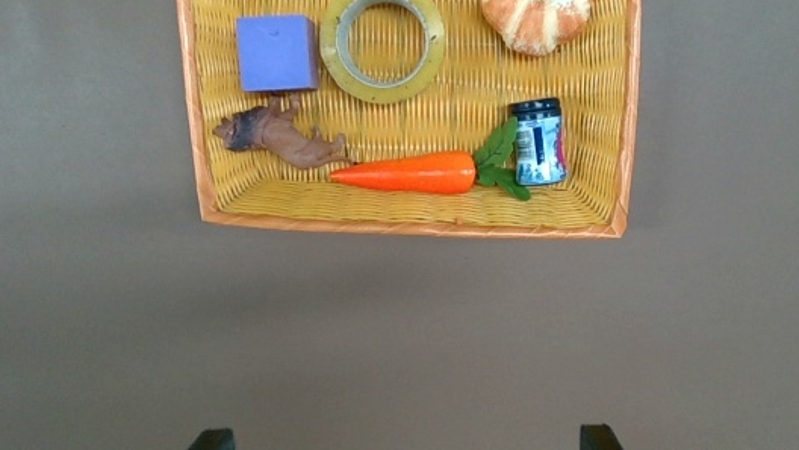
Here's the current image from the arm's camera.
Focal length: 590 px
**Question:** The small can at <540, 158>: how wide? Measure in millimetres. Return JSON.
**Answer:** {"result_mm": 42}

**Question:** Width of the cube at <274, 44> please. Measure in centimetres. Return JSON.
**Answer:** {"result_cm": 6.5}

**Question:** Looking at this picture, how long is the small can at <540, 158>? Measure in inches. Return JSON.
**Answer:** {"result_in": 3.0}

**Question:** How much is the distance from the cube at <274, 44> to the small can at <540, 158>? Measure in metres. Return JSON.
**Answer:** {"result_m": 0.257}

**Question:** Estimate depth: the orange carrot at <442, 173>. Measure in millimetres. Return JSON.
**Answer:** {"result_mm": 558}

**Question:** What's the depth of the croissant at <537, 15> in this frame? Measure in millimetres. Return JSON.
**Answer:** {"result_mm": 512}

